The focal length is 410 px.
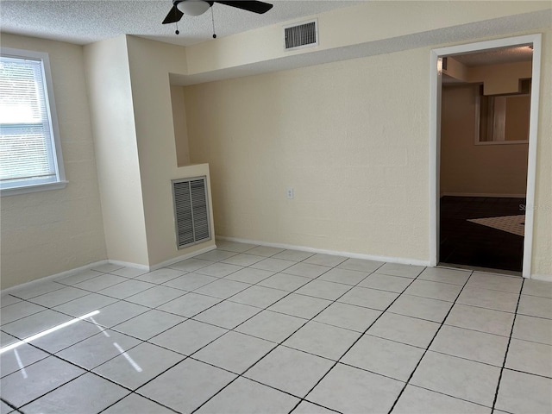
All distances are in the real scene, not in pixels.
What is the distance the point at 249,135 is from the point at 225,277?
1.82 meters

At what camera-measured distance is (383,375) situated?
7.17 ft

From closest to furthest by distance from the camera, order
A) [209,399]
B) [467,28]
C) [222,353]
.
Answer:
[209,399], [222,353], [467,28]

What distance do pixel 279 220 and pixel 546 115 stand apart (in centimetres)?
280

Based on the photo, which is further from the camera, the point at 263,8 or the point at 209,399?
the point at 263,8

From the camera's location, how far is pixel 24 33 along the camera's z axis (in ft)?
12.0

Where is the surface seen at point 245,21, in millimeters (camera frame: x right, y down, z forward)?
(-272, -1645, 3648)

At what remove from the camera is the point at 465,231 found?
5.25m

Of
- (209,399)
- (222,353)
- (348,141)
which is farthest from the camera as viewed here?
(348,141)

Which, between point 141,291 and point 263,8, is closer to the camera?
point 263,8

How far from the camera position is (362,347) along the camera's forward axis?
8.16 ft

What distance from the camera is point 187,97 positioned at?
5.32 meters

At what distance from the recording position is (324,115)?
4.29m

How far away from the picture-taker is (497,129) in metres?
8.18

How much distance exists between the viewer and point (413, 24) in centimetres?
317

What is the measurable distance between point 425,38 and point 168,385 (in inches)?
124

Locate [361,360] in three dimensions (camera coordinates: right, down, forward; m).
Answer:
(0.49, 0.88, 2.34)

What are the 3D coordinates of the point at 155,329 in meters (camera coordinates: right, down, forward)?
(-0.84, 0.85, 2.86)

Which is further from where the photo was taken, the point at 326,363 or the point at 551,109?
the point at 551,109

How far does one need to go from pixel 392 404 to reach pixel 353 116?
285 centimetres

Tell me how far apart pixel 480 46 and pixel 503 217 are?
3.38 m

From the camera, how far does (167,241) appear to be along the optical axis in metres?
4.39

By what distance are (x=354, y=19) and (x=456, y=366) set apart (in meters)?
2.71
